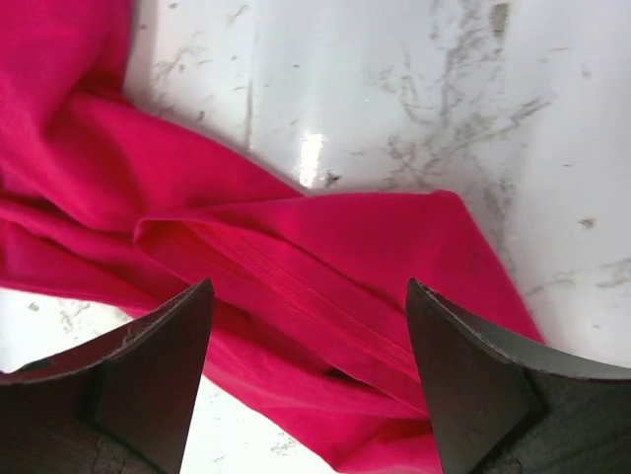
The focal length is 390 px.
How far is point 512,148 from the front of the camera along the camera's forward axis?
0.17m

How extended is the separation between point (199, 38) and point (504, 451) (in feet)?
0.73

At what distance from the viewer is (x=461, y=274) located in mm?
166

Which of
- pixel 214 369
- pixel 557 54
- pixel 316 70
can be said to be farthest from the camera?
pixel 214 369

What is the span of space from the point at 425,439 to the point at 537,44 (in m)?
0.18

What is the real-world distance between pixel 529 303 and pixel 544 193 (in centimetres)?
5.4

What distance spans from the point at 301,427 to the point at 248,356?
0.247 ft

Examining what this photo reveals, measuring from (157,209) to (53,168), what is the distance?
6.0 cm

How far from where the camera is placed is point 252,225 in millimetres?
195

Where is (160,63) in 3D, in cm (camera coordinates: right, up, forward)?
(-8.8, 9.9, 21.8)

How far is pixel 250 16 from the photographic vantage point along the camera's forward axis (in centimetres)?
19.5

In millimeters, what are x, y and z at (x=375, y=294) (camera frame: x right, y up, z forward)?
(29, -27, 183)

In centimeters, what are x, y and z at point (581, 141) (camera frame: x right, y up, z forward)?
(11.4, 4.1, 16.2)

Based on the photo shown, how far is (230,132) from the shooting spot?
21.4 cm

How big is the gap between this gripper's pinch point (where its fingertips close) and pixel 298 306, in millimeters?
45

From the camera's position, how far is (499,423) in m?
0.07

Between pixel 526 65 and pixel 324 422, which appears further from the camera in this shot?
pixel 324 422

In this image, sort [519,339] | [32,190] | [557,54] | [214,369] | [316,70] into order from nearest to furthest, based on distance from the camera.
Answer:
[519,339]
[557,54]
[316,70]
[214,369]
[32,190]

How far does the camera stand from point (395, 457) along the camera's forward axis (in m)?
0.19

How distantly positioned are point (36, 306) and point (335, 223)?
27.3cm

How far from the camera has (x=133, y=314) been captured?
22.0 cm

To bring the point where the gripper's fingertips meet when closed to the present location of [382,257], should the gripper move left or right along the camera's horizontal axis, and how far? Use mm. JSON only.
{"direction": "right", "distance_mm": 33}

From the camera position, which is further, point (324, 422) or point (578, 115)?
point (324, 422)

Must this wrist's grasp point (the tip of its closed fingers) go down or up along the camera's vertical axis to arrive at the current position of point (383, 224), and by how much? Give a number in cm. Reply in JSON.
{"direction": "up", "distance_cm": 2.7}

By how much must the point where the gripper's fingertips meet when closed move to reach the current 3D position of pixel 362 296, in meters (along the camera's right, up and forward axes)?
(0.025, -0.007, 0.034)

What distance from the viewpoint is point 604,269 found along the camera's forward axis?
0.17m
